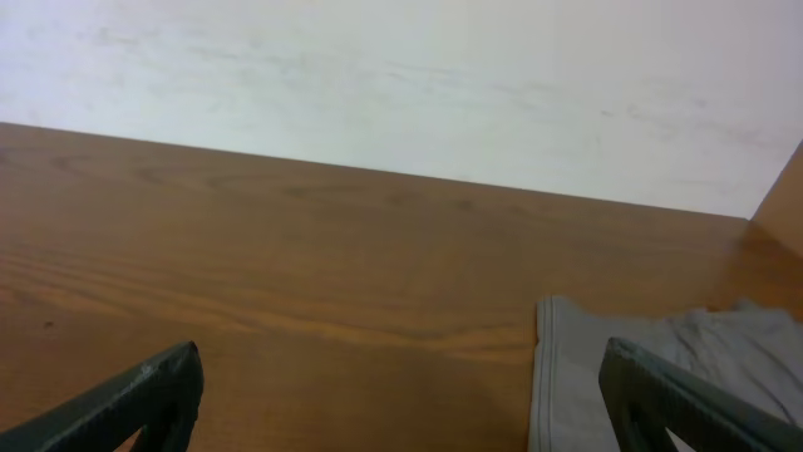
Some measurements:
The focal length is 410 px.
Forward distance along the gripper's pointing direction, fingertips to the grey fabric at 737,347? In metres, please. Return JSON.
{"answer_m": 0.208}
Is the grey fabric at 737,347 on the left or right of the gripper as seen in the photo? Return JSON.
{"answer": "right"}
